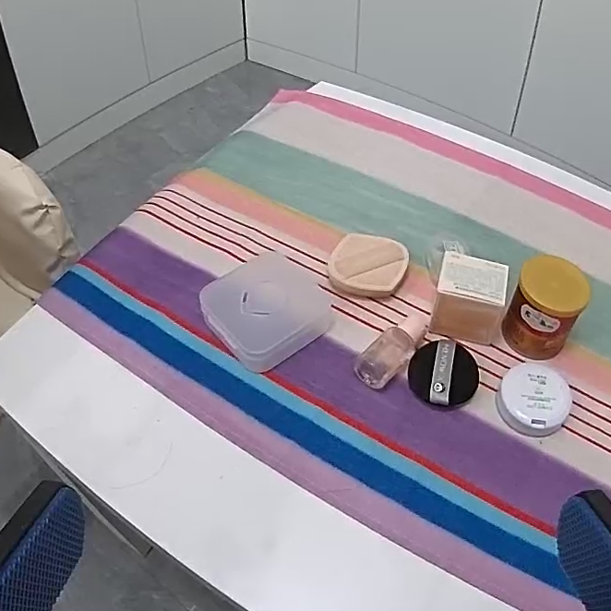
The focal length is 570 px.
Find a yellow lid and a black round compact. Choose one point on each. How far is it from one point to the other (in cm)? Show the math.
Yellow lid: pixel (553, 283), depth ~ 39.9 cm
Black round compact: pixel (440, 371), depth ~ 40.6 cm
Difference in the image plane ~ 10.8 cm
Depth difference = 40.6 - 39.9 = 0.7 cm
Straight-line distance = sqrt(difference in the image plane**2 + depth difference**2) = sqrt(10.8**2 + 0.7**2) = 10.8 cm
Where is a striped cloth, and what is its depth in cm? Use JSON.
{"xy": [465, 492], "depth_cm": 36.4}
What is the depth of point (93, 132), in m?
1.404
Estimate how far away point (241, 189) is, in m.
0.555
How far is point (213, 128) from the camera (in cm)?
144.2
